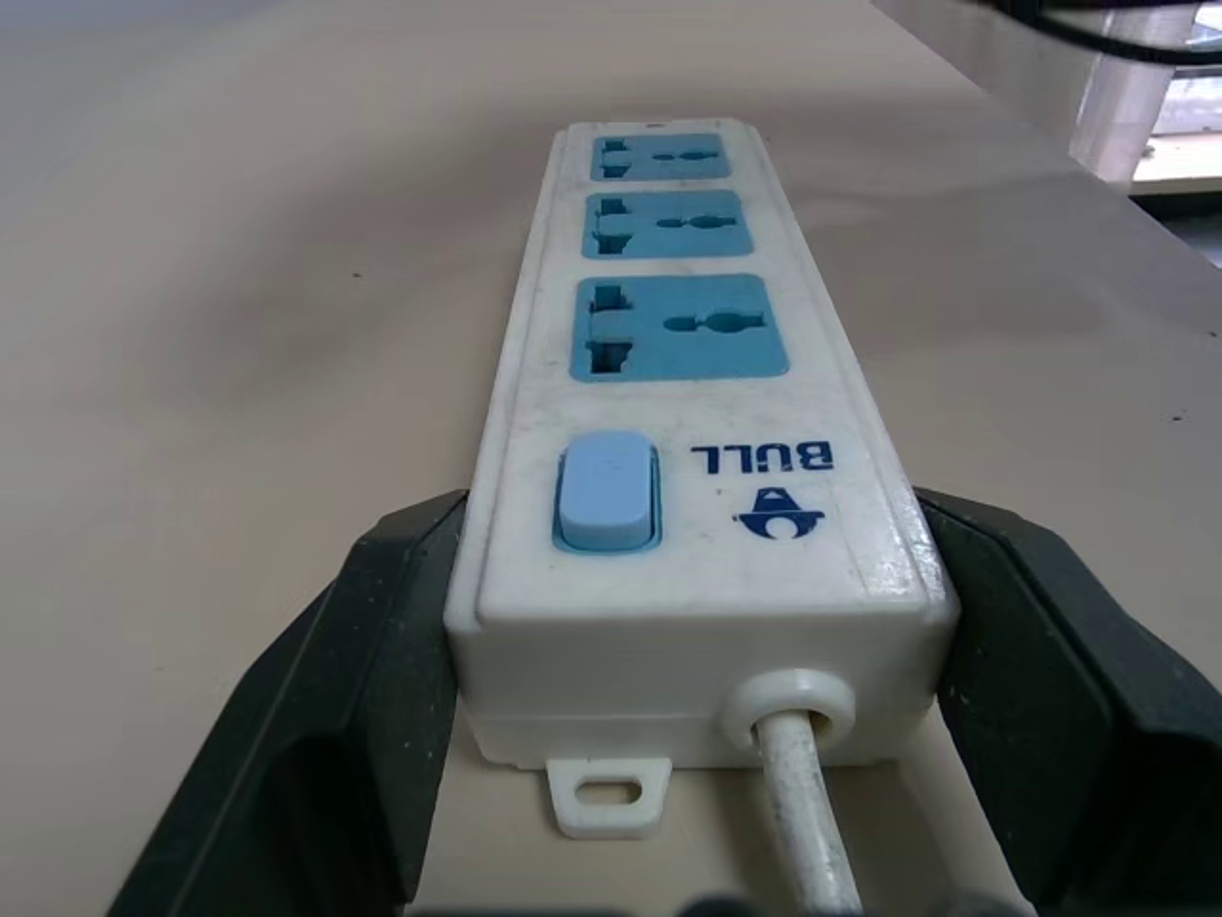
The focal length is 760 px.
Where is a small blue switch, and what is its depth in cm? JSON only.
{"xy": [608, 469], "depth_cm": 9.2}
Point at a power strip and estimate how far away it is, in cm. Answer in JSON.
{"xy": [697, 554], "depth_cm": 8.6}
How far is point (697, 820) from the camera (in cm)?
9.8
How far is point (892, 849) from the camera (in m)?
0.094
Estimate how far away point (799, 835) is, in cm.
8.0
